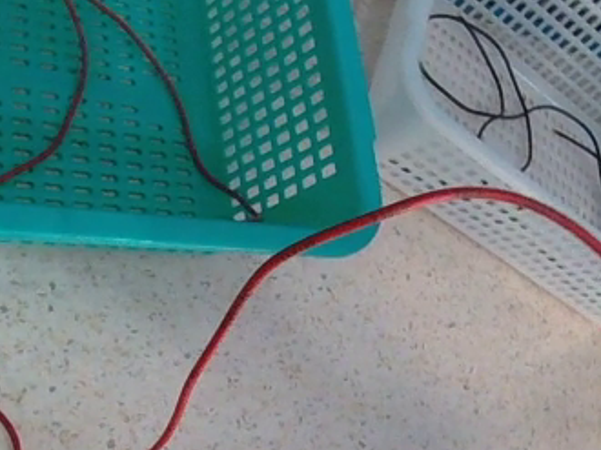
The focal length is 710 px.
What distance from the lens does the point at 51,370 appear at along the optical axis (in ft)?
1.095

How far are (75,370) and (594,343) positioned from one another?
420 mm

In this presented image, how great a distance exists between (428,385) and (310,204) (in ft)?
0.562

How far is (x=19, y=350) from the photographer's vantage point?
12.96 inches

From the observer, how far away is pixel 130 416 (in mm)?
346

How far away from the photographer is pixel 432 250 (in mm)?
511

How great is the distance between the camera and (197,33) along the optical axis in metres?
0.453

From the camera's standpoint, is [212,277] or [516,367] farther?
[516,367]

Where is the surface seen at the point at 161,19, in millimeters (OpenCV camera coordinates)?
(-87, -126, 447)

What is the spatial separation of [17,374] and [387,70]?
10.69 inches

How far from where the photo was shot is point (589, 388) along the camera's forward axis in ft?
1.806

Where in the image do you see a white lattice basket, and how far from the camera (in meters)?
(532, 266), 0.525 meters

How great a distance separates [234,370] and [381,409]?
0.340 ft

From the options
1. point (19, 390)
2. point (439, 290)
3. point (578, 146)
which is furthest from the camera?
point (578, 146)

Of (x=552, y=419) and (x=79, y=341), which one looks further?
(x=552, y=419)

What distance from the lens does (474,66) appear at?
608mm

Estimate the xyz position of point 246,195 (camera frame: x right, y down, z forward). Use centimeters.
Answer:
(-3.0, -1.6, 40.0)

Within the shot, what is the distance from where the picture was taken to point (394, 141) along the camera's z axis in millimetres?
445
